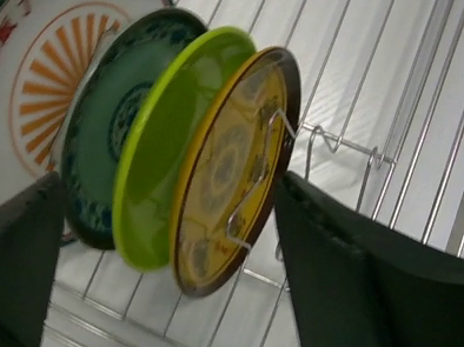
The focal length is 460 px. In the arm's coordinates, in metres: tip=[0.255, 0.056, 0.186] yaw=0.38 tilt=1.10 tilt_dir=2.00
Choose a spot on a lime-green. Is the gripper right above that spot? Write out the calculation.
Lime-green: at (174, 144)
Going straight down, the gripper lands at: (181, 198)
Offset right in the picture ≈ -0.005 m
Offset up in the picture ≈ 0.029 m
Picture right, in the arm's axes = (cos(yaw), sin(yaw)) = (cos(0.38), sin(0.38)) = (0.929, 0.371)
Picture up, in the arm's axes = (-sin(yaw), cos(yaw)) = (-0.371, 0.929)
Move = offset right * picture right + offset up * picture up = -0.005 * (0.929, 0.371) + 0.029 * (-0.371, 0.929) = (-0.015, 0.025) m
Goal = tip + move = (0.255, 0.056) + (-0.015, 0.025) = (0.240, 0.081) m
Distance to move = sqrt((-0.015)^2 + 0.025^2) = 0.029 m
Lined up (within 0.02 m)? 0.029 >= 0.02, so no
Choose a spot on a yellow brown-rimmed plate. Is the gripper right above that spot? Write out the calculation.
Yellow brown-rimmed plate: at (233, 166)
Going straight down, the gripper lands at: (181, 198)
Offset right in the picture ≈ 0.026 m
Offset up in the picture ≈ 0.021 m
Picture right, in the arm's axes = (cos(yaw), sin(yaw)) = (cos(0.38), sin(0.38)) = (0.929, 0.371)
Picture up, in the arm's axes = (-sin(yaw), cos(yaw)) = (-0.371, 0.929)
Move = offset right * picture right + offset up * picture up = 0.026 * (0.929, 0.371) + 0.021 * (-0.371, 0.929) = (0.016, 0.029) m
Goal = tip + move = (0.255, 0.056) + (0.016, 0.029) = (0.271, 0.085) m
Distance to move = sqrt(0.016^2 + 0.029^2) = 0.033 m
Lined up (within 0.02 m)? 0.033 >= 0.02, so no
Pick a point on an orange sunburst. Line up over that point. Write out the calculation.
Orange sunburst: at (33, 66)
Going straight down, the gripper lands at: (181, 198)
Offset right in the picture ≈ -0.075 m
Offset up in the picture ≈ 0.066 m
Picture right, in the arm's axes = (cos(yaw), sin(yaw)) = (cos(0.38), sin(0.38)) = (0.929, 0.371)
Picture up, in the arm's axes = (-sin(yaw), cos(yaw)) = (-0.371, 0.929)
Move = offset right * picture right + offset up * picture up = -0.075 * (0.929, 0.371) + 0.066 * (-0.371, 0.929) = (-0.094, 0.033) m
Goal = tip + move = (0.255, 0.056) + (-0.094, 0.033) = (0.161, 0.089) m
Distance to move = sqrt((-0.094)^2 + 0.033^2) = 0.100 m
Lined up to begin with (within 0.02 m)? 0.100 >= 0.02, so no
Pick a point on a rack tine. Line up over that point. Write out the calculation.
Rack tine: at (267, 141)
Going straight down, the gripper lands at: (181, 198)
Offset right in the picture ≈ 0.048 m
Offset up in the picture ≈ 0.038 m
Picture right, in the arm's axes = (cos(yaw), sin(yaw)) = (cos(0.38), sin(0.38)) = (0.929, 0.371)
Picture up, in the arm's axes = (-sin(yaw), cos(yaw)) = (-0.371, 0.929)
Move = offset right * picture right + offset up * picture up = 0.048 * (0.929, 0.371) + 0.038 * (-0.371, 0.929) = (0.030, 0.053) m
Goal = tip + move = (0.255, 0.056) + (0.030, 0.053) = (0.285, 0.109) m
Distance to move = sqrt(0.030^2 + 0.053^2) = 0.061 m
Lined up to begin with (within 0.02 m)? 0.061 >= 0.02, so no
